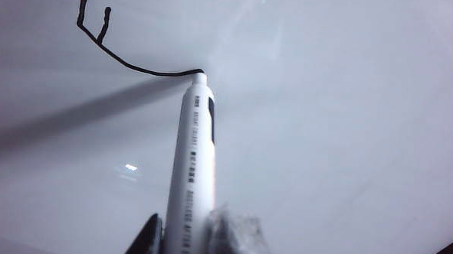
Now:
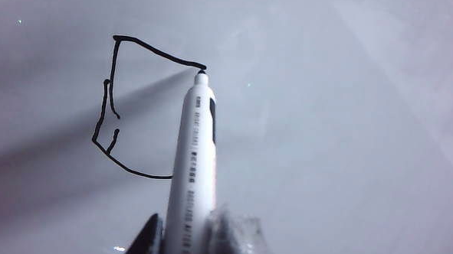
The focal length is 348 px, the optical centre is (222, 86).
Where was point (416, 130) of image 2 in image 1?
out of view
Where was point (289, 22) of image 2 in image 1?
out of view
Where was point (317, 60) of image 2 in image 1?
out of view
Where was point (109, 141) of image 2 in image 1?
[100, 25]
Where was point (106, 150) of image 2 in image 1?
[96, 38]
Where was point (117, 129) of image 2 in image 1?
[108, 8]
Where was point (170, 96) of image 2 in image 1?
out of view
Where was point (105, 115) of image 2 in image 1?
out of view
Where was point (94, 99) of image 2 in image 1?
out of view
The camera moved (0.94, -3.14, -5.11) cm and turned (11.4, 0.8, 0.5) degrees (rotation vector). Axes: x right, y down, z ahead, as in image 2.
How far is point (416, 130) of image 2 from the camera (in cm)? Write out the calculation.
Match in image 1: out of view, so can't triangulate
Depth: about 20.3 cm
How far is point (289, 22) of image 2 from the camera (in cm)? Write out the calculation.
Match in image 1: out of view, so can't triangulate
Depth: about 18.3 cm
